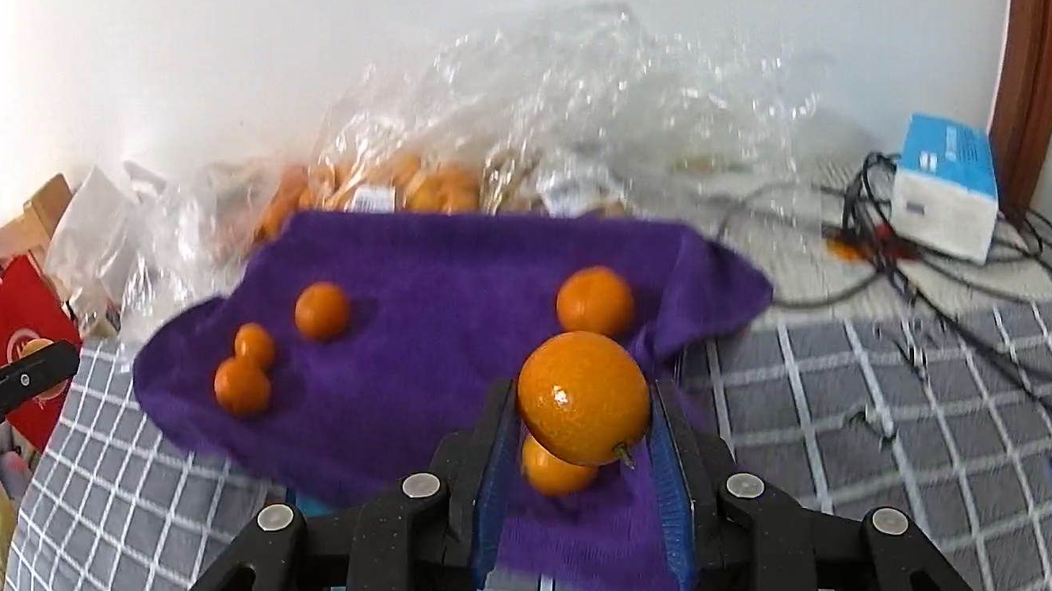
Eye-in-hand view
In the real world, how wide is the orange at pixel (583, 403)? about 0.032 metres
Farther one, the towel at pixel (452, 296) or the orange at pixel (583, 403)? the towel
